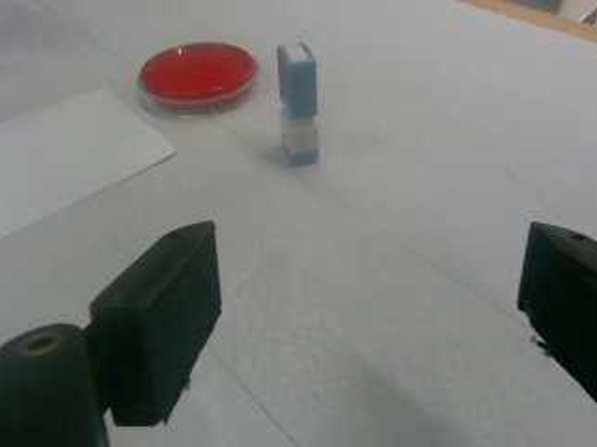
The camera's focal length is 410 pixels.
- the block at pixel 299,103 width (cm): 1.7
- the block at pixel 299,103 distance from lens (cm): 19.9
